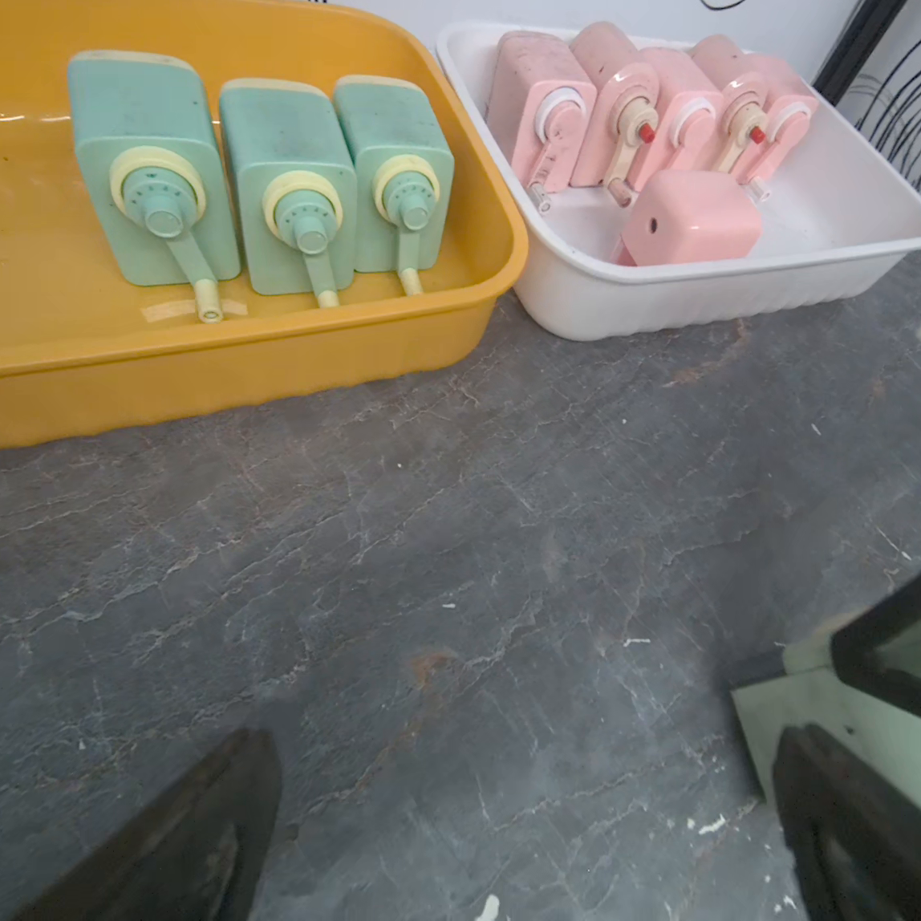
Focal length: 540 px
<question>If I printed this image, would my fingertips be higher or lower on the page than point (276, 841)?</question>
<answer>Higher.</answer>
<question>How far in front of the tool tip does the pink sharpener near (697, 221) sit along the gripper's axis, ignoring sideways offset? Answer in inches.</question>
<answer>About 10.7 inches.</answer>
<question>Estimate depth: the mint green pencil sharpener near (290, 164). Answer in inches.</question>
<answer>About 9.6 inches.</answer>
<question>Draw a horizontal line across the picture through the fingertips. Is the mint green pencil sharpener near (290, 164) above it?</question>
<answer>Yes.</answer>
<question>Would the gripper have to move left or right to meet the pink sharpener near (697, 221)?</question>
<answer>Right.</answer>
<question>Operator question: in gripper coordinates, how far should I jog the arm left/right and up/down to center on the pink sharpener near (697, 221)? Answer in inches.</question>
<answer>Right by 4.0 inches, up by 2.2 inches.</answer>
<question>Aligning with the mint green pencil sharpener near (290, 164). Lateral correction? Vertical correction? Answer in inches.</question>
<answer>Left by 4.1 inches, up by 3.3 inches.</answer>
